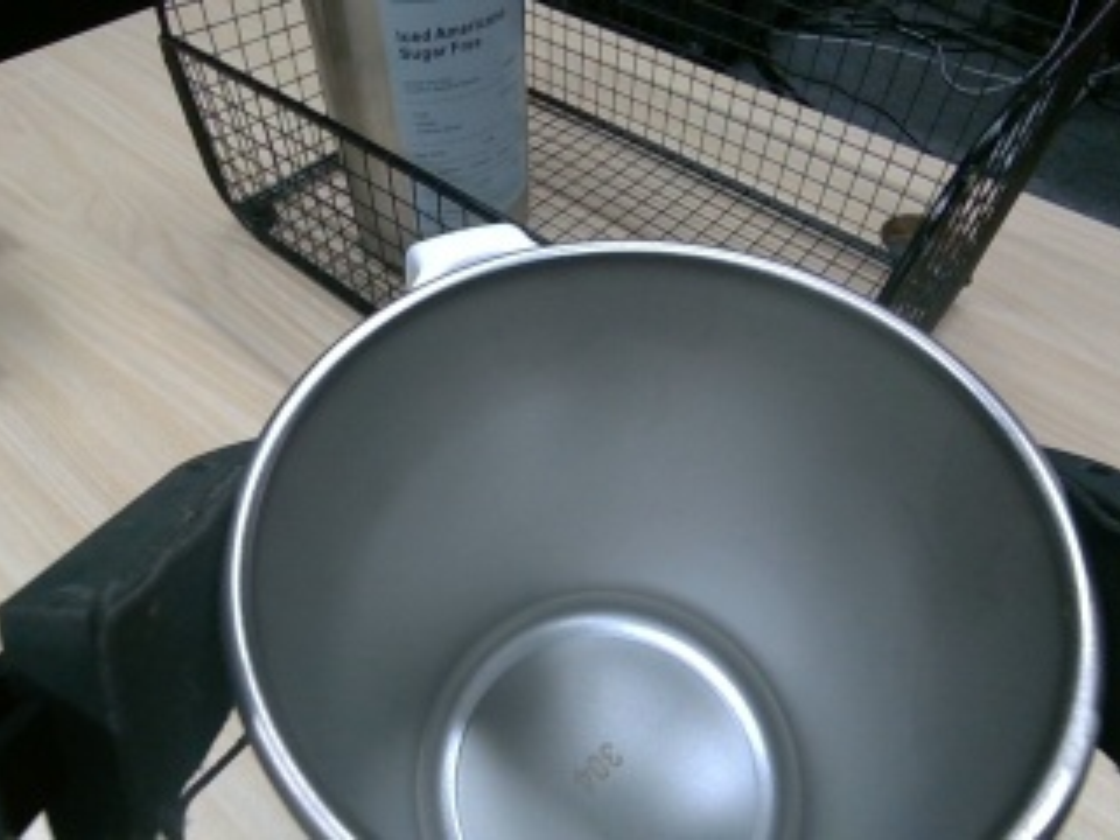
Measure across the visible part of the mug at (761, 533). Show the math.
Physical span ≈ 7.7 cm
Edge pixels: (232, 533), (1076, 533)
Span in the image = 1076 - 232 = 844 px
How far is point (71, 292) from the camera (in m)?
0.368
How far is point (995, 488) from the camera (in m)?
0.076
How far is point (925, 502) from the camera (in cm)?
8.4
